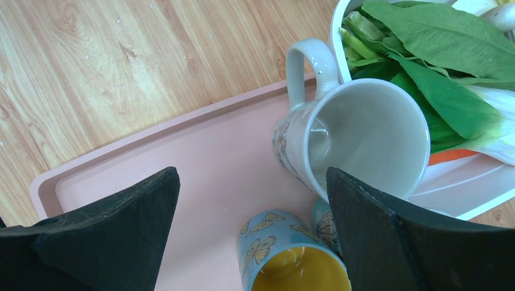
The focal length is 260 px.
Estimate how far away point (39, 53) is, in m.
0.282
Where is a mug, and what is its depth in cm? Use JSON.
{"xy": [356, 130], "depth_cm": 25.4}
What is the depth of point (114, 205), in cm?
9.0
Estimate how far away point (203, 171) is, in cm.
29.8
